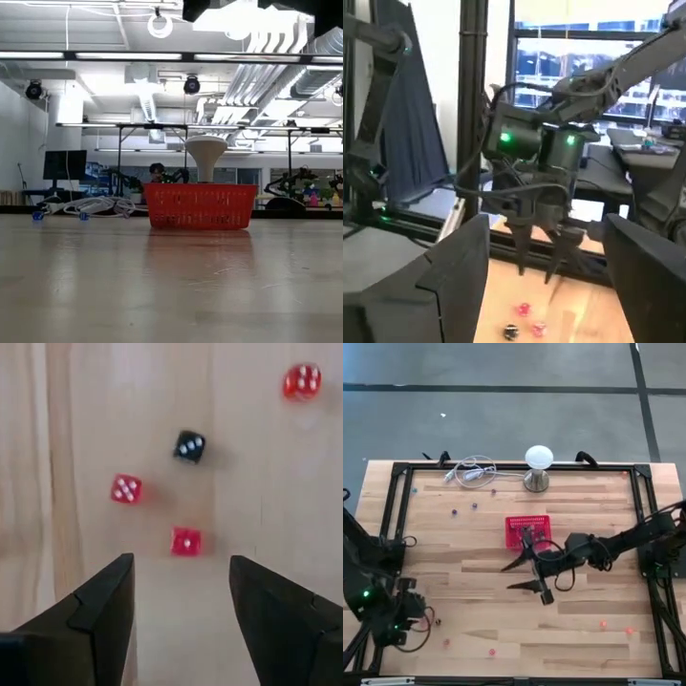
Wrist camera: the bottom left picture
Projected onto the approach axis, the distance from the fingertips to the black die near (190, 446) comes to 0.06 meters.
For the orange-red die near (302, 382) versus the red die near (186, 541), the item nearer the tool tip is the red die.
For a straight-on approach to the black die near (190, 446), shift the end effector 0.01 meters right and 0.04 meters up.
